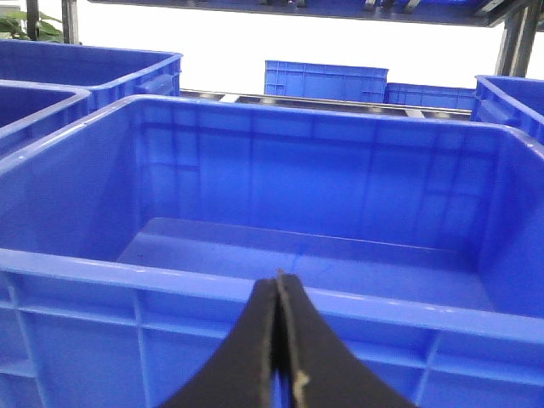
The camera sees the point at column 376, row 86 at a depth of 1.47 m.
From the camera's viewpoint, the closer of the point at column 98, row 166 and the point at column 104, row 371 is the point at column 104, row 371.
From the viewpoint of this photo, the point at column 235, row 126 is 0.48 m away.
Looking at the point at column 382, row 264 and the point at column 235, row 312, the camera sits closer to the point at column 235, row 312.
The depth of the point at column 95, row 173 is 0.41 m.
